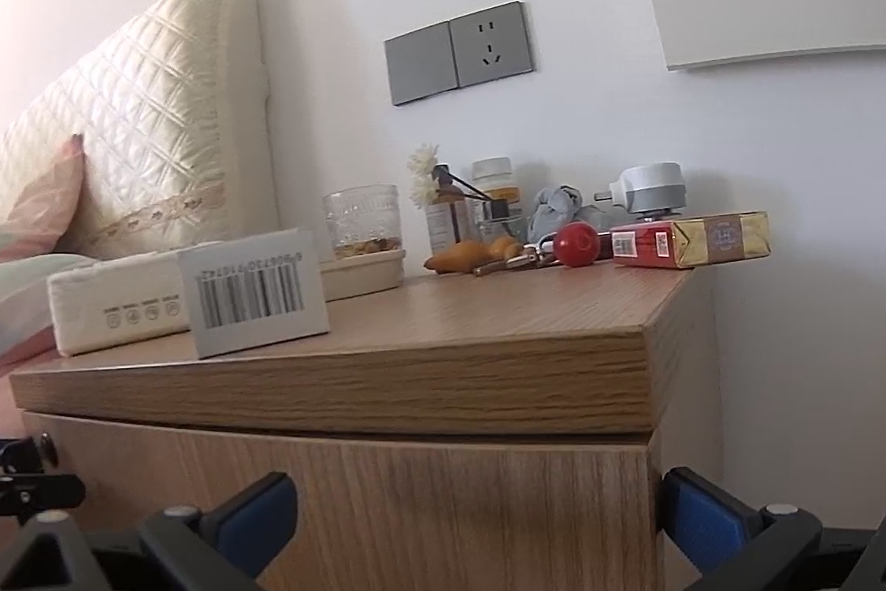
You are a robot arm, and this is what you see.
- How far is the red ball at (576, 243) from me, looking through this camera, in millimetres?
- 364 mm.
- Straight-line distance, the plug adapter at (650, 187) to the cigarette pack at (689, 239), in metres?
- 0.273 m.
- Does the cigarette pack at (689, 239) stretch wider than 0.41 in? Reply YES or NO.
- YES.
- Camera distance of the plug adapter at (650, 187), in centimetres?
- 49.0 cm.
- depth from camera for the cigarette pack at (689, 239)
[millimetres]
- 240 mm.
